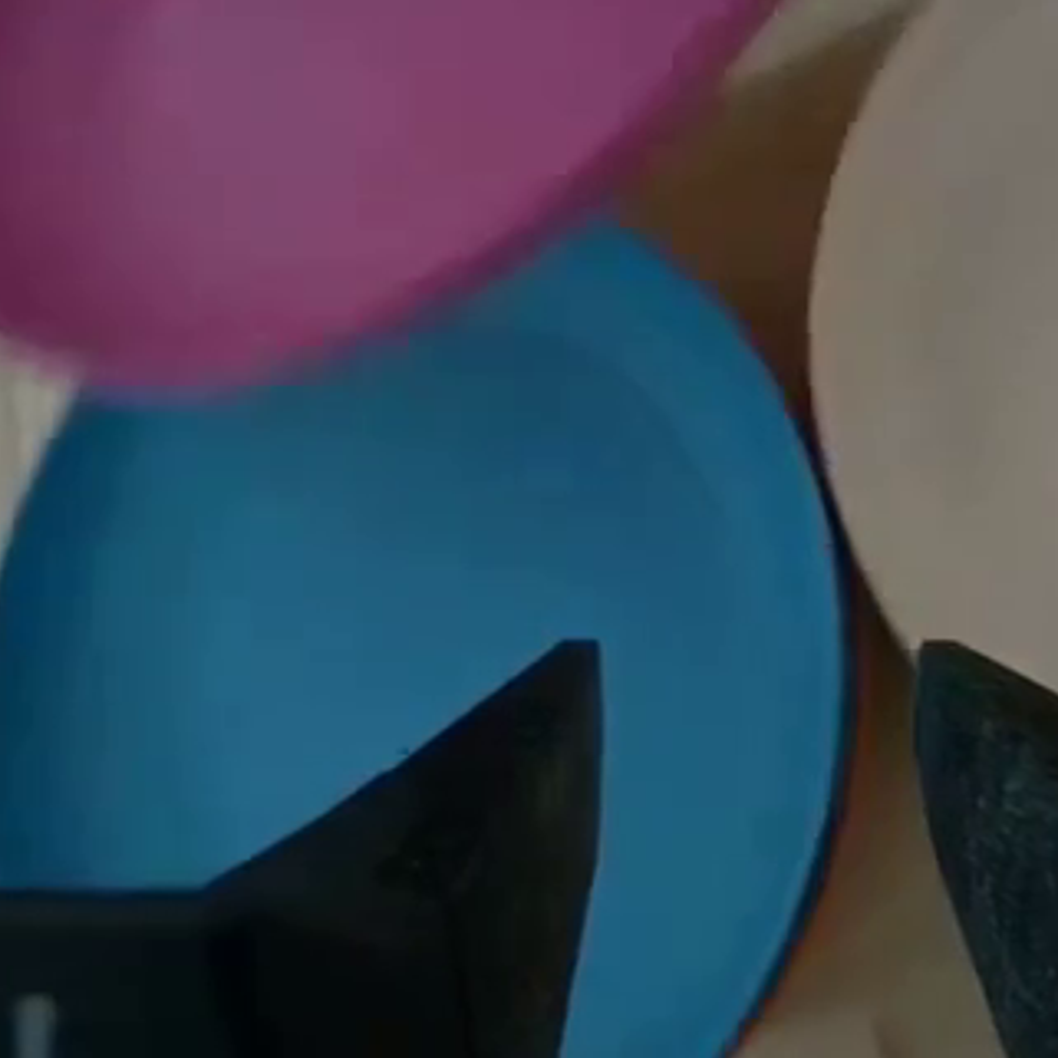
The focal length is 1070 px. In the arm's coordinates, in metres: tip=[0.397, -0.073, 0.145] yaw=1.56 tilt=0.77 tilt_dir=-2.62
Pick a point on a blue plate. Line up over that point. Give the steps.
Blue plate: pixel (311, 552)
Going straight down, the gripper lands at: (969, 754)
Gap right in the image ≈ -0.152 m
Gap up in the image ≈ 0.051 m
Image right, in the arm's axes = (cos(yaw), sin(yaw)) = (cos(1.56), sin(1.56)) = (0.011, 1.000)
Image up, in the arm's axes = (-sin(yaw), cos(yaw)) = (-1.000, 0.011)
Move = gap right × image right + gap up × image up = -0.152 × (0.011, 1.000) + 0.051 × (-1.000, 0.011) = (-0.053, -0.151) m
New position = tip + move = (0.397, -0.073) + (-0.053, -0.151) = (0.344, -0.224) m
Length of the move = √((-0.053)² + (-0.151)²) = 0.160 m
Lined up before moving (within 0.02 m)? 0.160 ≥ 0.02, so no
